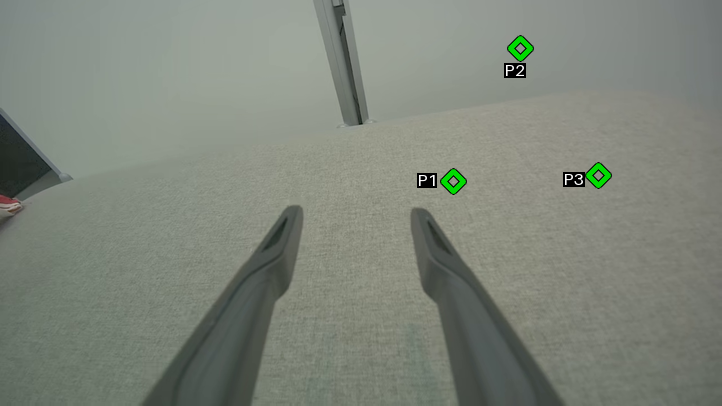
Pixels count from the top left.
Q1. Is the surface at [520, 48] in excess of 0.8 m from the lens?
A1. no

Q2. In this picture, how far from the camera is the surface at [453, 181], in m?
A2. around 0.237 m

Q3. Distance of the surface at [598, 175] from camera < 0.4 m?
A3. yes

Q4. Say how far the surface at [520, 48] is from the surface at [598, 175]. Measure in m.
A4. around 0.459 m

